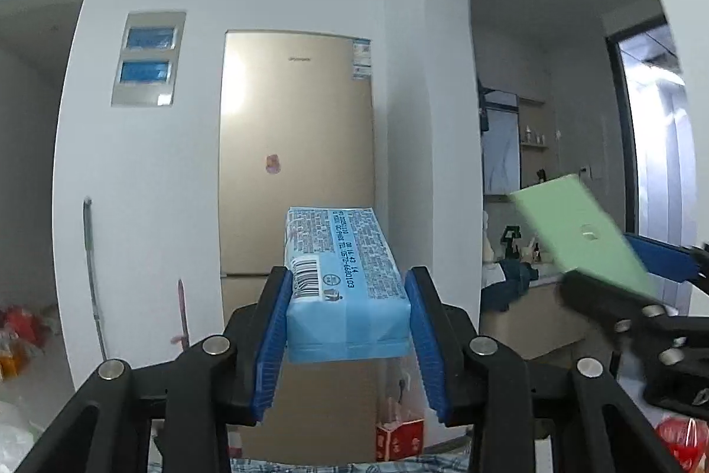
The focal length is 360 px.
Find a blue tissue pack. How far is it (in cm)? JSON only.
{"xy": [350, 307], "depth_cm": 10.9}
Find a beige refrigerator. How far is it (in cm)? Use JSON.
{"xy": [295, 94], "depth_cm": 117.3}
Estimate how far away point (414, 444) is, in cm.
125.0
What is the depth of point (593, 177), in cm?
182.9
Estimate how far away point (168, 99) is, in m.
1.528
